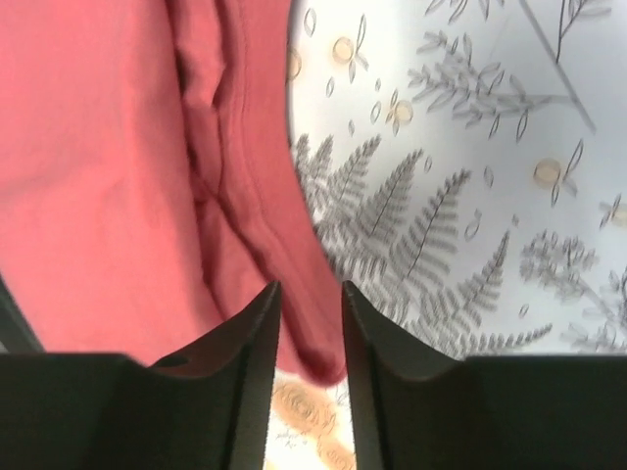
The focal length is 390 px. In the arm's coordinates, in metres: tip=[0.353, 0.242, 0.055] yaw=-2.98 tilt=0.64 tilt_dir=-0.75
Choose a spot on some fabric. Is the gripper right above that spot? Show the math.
Fabric: pixel (153, 211)
Going straight down, the gripper lands at: (345, 251)
Gap right in the image: about -0.068 m
Gap up in the image: about 0.026 m
Image right, in the arm's axes = (cos(yaw), sin(yaw)) = (cos(-2.98), sin(-2.98)) = (-0.987, -0.161)
Image up, in the arm's axes = (-sin(yaw), cos(yaw)) = (0.161, -0.987)
Move = gap right * image right + gap up * image up = -0.068 * (-0.987, -0.161) + 0.026 * (0.161, -0.987) = (0.071, -0.015) m
New position = tip + move = (0.353, 0.242) + (0.071, -0.015) = (0.424, 0.227) m
Length of the move = sqrt(0.071^2 + (-0.015)^2) = 0.073 m
Lined up (within 0.02 m)? 0.073 >= 0.02, so no
